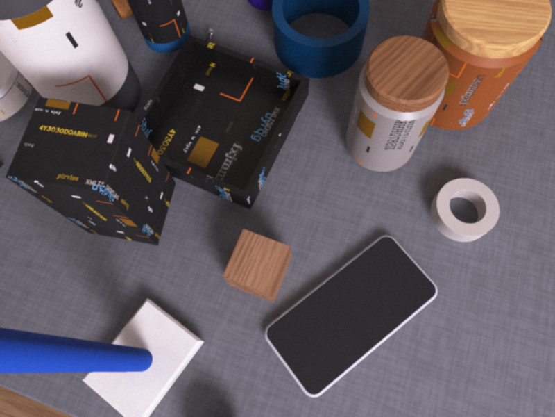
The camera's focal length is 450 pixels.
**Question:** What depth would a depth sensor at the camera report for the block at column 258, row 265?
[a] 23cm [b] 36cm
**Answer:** [b] 36cm

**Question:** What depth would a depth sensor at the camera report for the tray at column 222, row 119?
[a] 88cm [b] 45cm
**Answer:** [b] 45cm

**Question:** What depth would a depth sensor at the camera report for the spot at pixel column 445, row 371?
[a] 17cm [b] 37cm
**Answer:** [b] 37cm

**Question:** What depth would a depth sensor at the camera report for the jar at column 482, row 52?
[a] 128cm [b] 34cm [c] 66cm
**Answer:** [b] 34cm

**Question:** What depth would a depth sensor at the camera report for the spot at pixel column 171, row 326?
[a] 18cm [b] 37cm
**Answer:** [b] 37cm

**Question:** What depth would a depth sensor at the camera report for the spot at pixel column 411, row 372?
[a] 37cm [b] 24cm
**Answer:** [a] 37cm

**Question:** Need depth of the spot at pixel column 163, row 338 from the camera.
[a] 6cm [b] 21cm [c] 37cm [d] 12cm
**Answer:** [c] 37cm

